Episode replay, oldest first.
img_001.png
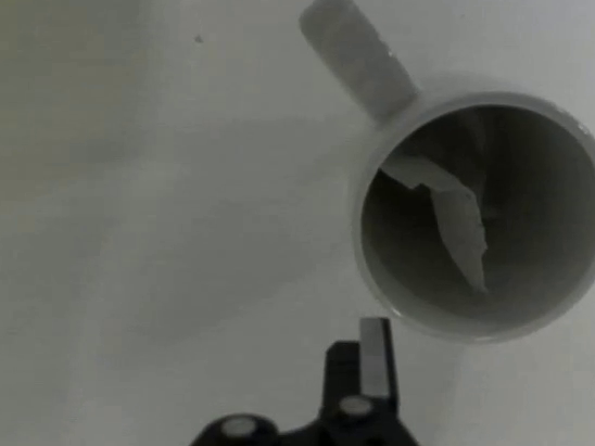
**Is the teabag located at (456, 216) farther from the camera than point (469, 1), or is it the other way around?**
point (469, 1)

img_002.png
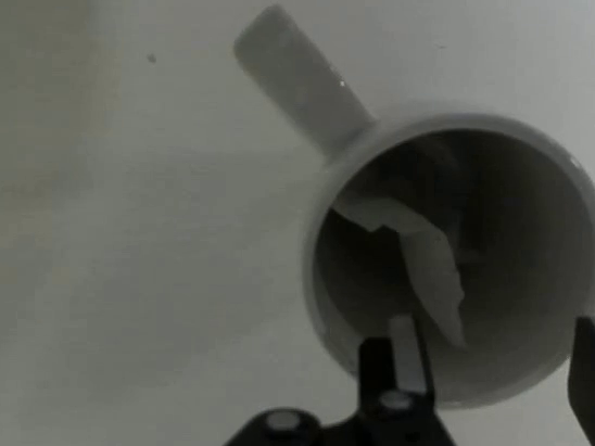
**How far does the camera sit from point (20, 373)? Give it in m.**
0.30

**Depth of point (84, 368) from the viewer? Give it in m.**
0.30

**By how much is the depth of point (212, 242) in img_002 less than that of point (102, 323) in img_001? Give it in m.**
0.05

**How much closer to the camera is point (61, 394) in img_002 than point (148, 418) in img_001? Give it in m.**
0.05

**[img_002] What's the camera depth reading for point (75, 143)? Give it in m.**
0.27

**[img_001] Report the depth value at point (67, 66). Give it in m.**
0.30

